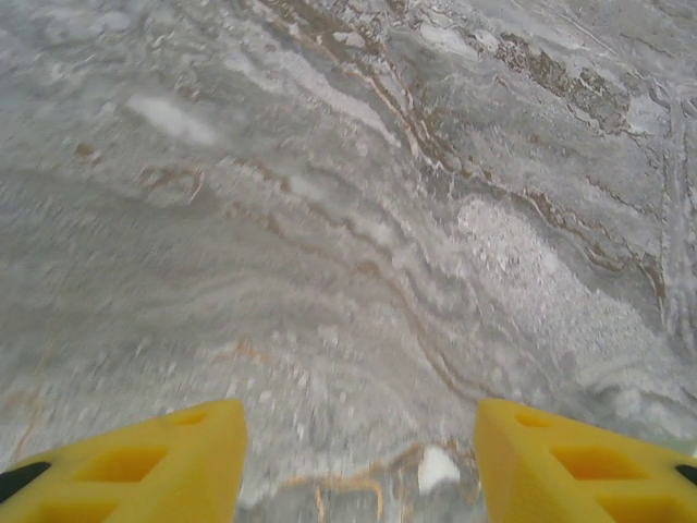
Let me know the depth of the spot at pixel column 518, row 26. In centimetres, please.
It's about 26.7 cm away.
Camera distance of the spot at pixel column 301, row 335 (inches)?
Close to 6.7 in.
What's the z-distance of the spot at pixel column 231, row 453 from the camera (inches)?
It's roughly 3.3 in from the lens.
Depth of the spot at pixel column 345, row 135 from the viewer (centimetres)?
Roughly 19.8 cm from the viewpoint.
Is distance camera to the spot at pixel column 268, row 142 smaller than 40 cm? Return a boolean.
True
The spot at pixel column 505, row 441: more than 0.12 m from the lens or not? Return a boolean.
False
